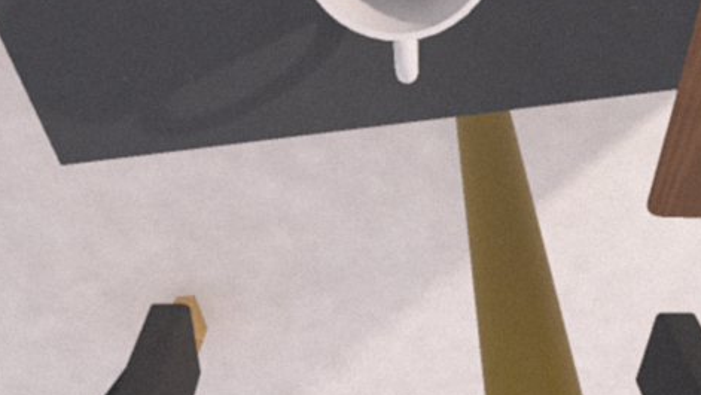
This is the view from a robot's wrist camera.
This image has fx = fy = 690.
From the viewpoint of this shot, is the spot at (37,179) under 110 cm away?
no
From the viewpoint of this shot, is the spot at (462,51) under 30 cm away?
no
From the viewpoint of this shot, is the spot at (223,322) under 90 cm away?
no
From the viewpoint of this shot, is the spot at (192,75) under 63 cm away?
yes
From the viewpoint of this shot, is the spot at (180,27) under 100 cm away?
yes
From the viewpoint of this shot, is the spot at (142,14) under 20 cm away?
no
